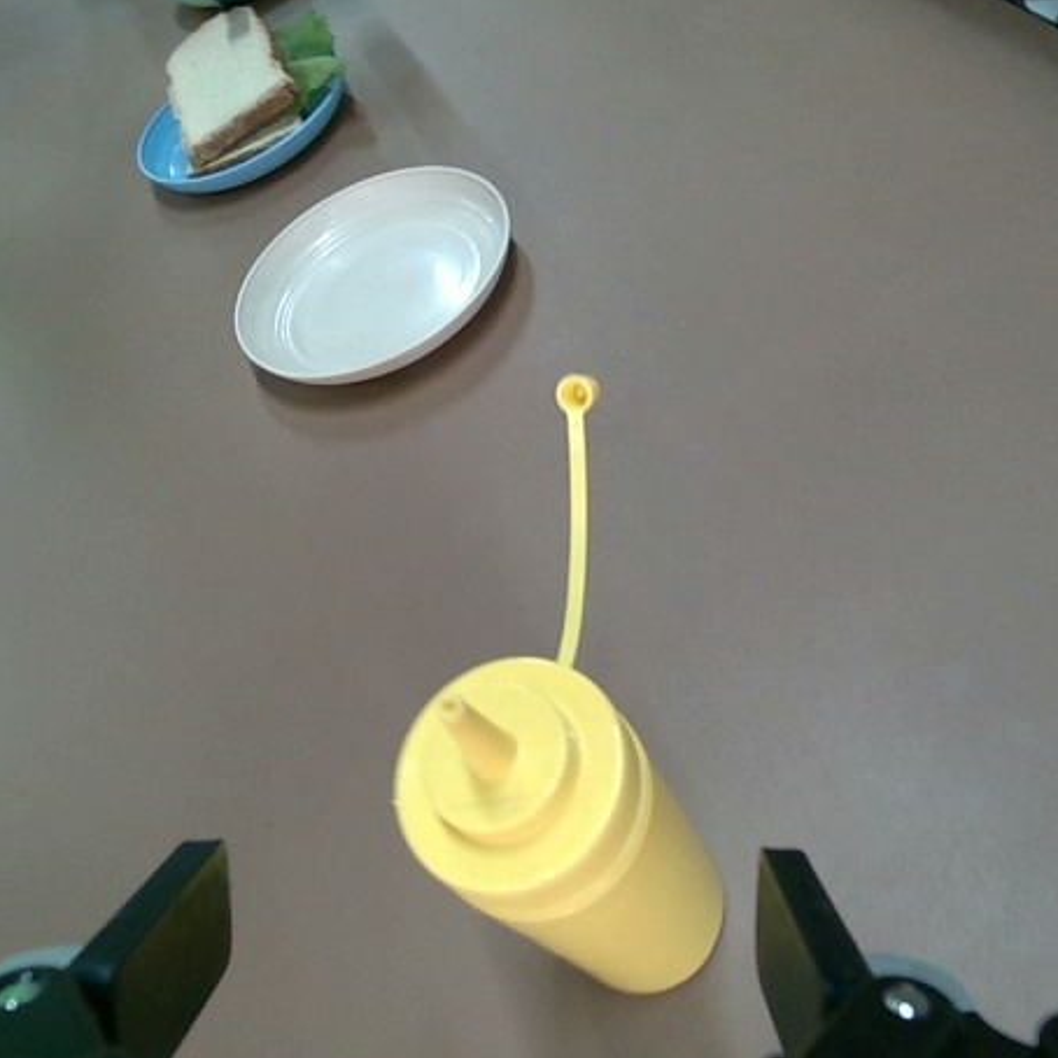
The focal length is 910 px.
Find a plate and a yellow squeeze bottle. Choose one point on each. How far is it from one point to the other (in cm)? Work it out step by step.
Plate: at (364, 285), depth ~ 61.6 cm
Yellow squeeze bottle: at (537, 805), depth ~ 20.5 cm
Gap across the image ~ 26.7 cm
Depth gap = 61.6 - 20.5 = 41.1 cm
Straight-line distance = sqrt(gap across the image**2 + depth gap**2) = sqrt(26.7**2 + 41.1**2) = 49.0 cm
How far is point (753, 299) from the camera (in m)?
0.51
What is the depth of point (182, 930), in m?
0.13
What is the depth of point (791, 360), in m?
0.48
